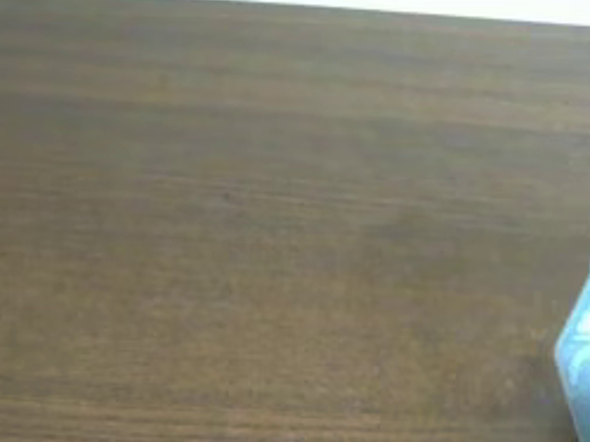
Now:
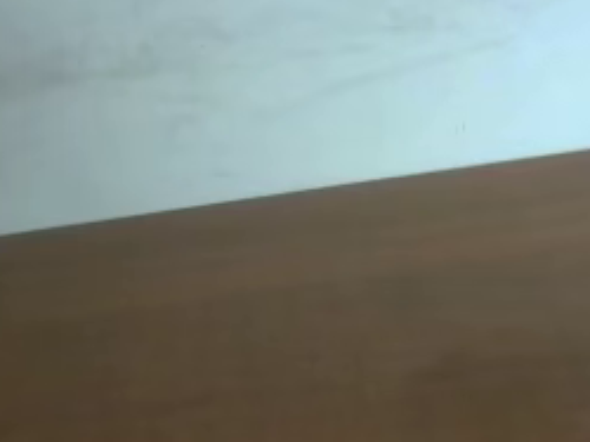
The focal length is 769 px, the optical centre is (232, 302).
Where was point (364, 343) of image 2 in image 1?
[335, 189]
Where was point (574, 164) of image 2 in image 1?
[565, 38]
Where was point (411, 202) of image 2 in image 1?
[406, 44]
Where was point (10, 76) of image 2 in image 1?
out of view
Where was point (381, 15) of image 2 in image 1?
out of view
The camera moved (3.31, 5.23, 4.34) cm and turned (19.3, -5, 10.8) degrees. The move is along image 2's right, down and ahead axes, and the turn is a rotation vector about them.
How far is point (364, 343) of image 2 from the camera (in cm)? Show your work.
In image 1: (335, 189)
Lens distortion: small
Corrected for the turn = (335, 189) rotated by (-19.3, 5, -10.8) degrees = (406, 425)
Shift in y = 425 - 343 = 82 px
Pixels from centre = 425 - 302 = 123 px
Depth = (focal length × move down - pixels from centre × move ahead) / shift = (769 × 5.23 - 123 × 4.34) / 82 = (4021.87 - 533.82) / 82 = 3488.05 / 82 = 42.5 cm
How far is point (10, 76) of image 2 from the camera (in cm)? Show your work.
In image 1: out of view, so can't triangulate
Depth ≈ 57.6 cm
